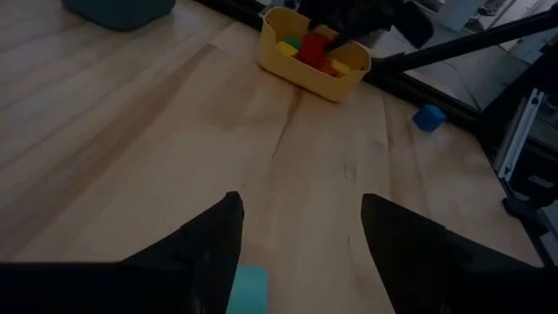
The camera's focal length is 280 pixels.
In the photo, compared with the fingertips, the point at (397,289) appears lower.
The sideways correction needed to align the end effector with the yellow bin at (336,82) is 6.0 cm right.
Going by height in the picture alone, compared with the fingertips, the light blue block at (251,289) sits lower.
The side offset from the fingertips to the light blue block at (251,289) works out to 2.8 cm left.
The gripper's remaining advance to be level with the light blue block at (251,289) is 3.4 cm.
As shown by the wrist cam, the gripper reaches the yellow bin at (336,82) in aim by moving up.
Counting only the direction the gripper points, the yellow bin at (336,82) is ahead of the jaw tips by 28.3 cm.
